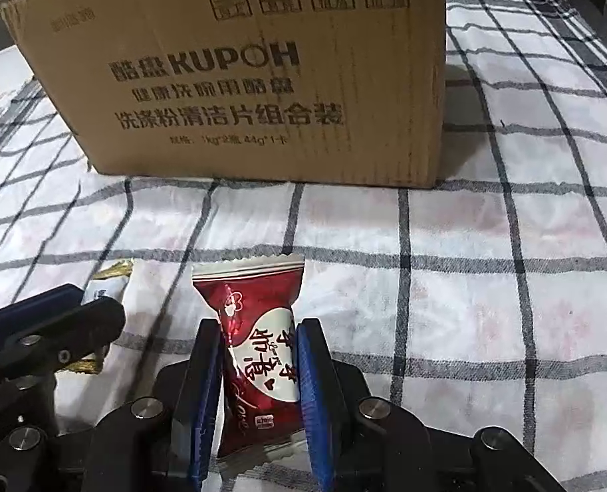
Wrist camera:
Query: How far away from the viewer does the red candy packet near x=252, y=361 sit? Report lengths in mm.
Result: That's 111 mm.
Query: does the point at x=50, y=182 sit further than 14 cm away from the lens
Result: yes
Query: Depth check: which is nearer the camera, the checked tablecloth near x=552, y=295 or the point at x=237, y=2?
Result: The point at x=237, y=2 is closer to the camera.
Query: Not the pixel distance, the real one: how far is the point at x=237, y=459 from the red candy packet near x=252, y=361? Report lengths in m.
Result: approx 0.03 m
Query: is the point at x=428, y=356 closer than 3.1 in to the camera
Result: no
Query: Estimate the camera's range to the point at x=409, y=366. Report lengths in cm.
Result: That's 17 cm.
